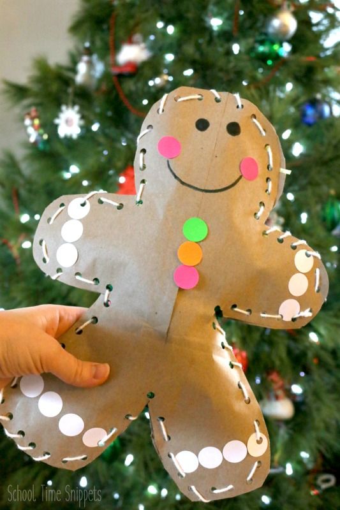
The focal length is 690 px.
camera distance: the point at (194, 60) less than the point at (11, 30)?
yes
Please verify whether the lens is less than 1.2 feet from the point at (271, 250).
no
Compare the depth of the point at (41, 350) and the white snowflake ornament at (69, 122); which is closer to the camera?
The closer one is the point at (41, 350).
the camera and the hanging ornament at (277, 400) less than 1.8 feet apart?
no
what is distance between the hanging ornament at (277, 400) and the white snowflake ornament at (69, 122)
Give it in feet.
Estimated: 2.1 feet.
distance from the point at (41, 350) to the point at (11, 30), in feet?
I'd say 3.8 feet.
